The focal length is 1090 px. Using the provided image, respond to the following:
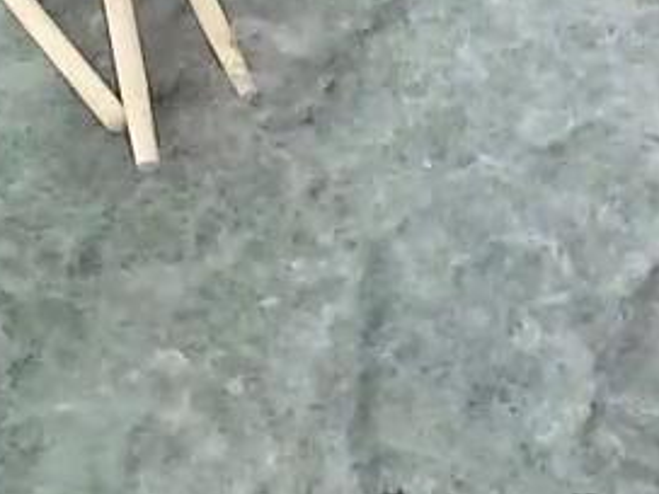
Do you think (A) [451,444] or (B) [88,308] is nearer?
(A) [451,444]

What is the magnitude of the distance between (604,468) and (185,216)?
101 mm

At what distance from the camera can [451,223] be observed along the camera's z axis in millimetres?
223

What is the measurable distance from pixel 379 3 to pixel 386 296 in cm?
7.2

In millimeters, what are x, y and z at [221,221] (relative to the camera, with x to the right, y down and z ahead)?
(-22, -5, 233)

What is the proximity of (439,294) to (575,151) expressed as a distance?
0.04 m

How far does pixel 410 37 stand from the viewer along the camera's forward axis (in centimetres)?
24.7

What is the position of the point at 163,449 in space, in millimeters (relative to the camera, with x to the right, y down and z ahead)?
(-31, 39, 212)

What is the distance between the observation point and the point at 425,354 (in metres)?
0.21

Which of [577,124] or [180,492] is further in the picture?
[577,124]

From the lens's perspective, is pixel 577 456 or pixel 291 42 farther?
pixel 291 42

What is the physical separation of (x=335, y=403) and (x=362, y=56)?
81 millimetres

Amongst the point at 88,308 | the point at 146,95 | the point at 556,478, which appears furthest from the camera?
the point at 146,95

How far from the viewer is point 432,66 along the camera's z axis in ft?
0.80

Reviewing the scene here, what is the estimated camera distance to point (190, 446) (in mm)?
211

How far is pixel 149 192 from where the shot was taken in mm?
240

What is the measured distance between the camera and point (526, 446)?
19.9cm

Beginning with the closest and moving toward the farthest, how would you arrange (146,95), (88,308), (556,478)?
(556,478) → (88,308) → (146,95)

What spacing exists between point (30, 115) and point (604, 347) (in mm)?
135

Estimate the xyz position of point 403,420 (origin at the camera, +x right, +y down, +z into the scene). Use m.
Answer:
(0.014, 0.033, 0.206)

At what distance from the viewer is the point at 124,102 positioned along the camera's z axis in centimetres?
25.0

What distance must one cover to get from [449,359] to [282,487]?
4.0cm

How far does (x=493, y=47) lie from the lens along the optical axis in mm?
242
